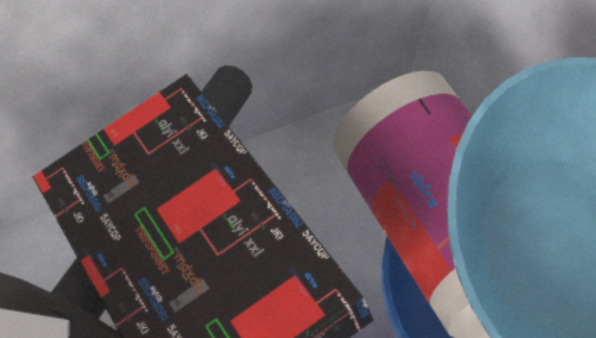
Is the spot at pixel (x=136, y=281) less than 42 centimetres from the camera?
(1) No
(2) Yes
(2)
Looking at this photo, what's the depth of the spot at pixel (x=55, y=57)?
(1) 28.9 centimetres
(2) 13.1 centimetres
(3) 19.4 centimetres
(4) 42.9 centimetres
(4)
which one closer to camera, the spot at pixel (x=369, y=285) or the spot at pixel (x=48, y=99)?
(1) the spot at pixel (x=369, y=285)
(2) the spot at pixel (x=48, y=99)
(2)
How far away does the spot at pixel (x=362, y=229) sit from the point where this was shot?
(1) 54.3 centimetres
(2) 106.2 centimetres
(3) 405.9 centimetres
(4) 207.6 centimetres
(1)
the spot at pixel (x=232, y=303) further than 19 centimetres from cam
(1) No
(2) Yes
(2)
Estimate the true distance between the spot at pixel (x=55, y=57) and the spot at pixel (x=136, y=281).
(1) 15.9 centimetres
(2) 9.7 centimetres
(1)
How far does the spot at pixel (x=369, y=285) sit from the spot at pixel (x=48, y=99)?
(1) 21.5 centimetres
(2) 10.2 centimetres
(1)
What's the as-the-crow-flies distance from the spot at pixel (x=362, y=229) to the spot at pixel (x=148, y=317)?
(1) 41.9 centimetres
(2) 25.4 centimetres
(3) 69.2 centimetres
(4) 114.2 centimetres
(2)
